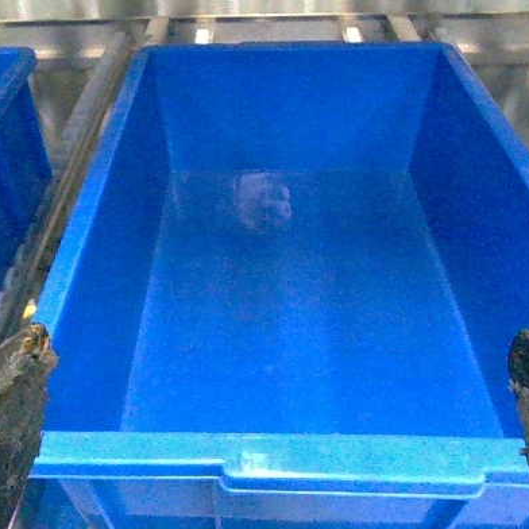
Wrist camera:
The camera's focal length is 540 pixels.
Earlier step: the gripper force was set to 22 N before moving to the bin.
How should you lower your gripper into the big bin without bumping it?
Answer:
Centre the gripper over the open middle and lower it slowly, keeping the fingers clear of the side walls and rim.
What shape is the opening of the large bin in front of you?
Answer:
The bin's opening is rectangular.
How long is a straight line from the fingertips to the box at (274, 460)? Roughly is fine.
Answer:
16 cm from the fingertips.
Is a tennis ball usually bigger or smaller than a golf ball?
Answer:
A tennis ball is bigger than a golf ball.
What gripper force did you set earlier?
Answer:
22 N
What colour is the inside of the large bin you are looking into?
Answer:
The inside of the bin is blue.
